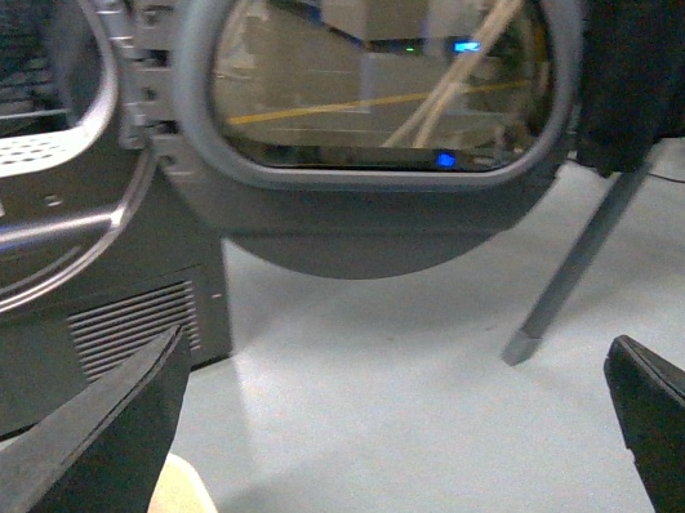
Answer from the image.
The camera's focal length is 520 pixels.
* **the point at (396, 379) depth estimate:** 82.9 cm
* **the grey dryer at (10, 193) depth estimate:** 57.8 cm
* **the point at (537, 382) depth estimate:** 83.6 cm
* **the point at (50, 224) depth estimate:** 61.0 cm
